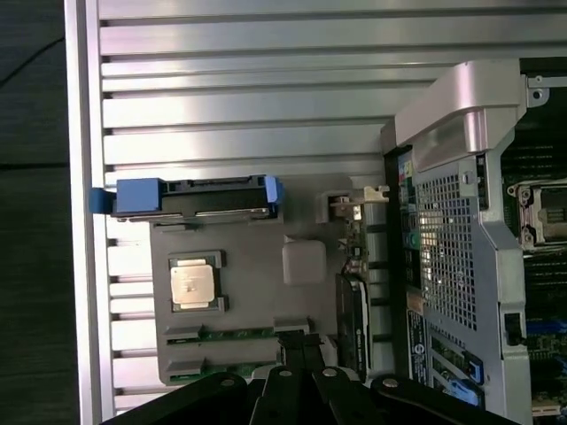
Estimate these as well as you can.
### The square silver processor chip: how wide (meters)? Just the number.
0.043

